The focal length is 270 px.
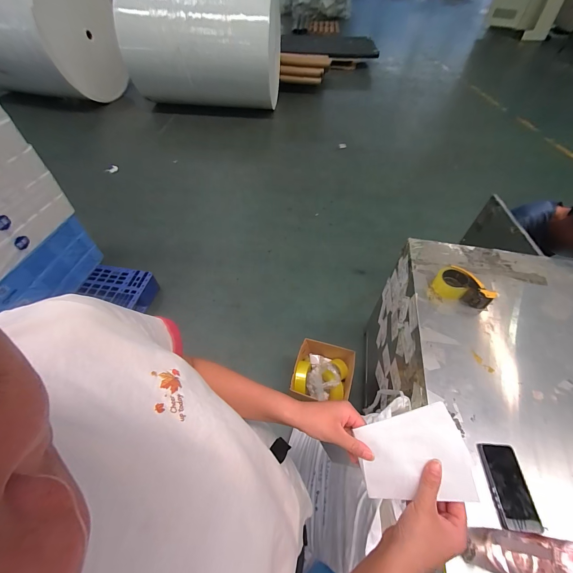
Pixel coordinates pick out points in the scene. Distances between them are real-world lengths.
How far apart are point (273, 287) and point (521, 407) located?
1624 millimetres

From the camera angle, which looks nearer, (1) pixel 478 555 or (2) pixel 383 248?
(1) pixel 478 555

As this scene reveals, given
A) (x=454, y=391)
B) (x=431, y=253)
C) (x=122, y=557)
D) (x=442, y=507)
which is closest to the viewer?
(x=122, y=557)

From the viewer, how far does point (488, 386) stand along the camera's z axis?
0.79 meters

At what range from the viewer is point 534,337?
89.0 centimetres

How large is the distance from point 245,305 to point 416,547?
1.77 metres

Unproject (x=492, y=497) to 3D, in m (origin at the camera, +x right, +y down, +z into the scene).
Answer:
(0.467, 0.478, 0.622)

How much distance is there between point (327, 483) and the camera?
927 millimetres

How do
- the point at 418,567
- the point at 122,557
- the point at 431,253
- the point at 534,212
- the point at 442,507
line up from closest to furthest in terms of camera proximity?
the point at 122,557, the point at 418,567, the point at 442,507, the point at 431,253, the point at 534,212

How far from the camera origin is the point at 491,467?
642mm

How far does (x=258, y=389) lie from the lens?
452mm

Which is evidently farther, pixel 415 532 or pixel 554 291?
pixel 554 291

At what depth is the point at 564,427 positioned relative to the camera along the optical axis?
28.18 inches

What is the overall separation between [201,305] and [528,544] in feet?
6.09

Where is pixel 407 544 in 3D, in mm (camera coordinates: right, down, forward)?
(134, 286, 303)

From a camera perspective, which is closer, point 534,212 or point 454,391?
point 454,391

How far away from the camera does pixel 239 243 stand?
2495mm

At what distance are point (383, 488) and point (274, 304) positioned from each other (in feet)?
5.57

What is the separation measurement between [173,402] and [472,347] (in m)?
0.91

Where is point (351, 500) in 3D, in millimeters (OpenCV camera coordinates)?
(180, 595, 761)

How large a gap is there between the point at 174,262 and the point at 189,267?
13.1 centimetres

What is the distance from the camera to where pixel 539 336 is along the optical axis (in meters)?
0.89

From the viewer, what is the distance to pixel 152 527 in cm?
19.2
